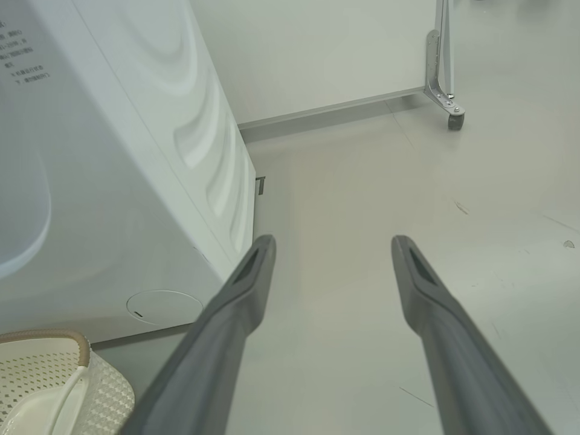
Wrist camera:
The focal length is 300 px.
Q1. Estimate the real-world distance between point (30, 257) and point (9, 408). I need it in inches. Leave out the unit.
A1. 10.6

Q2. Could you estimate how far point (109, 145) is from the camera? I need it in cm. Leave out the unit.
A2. 26.3

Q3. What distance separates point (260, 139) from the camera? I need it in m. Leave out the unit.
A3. 0.940

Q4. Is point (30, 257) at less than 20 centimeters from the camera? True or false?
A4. False.

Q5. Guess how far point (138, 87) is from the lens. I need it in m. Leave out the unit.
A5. 0.308

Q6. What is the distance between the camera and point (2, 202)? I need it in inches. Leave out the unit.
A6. 12.1

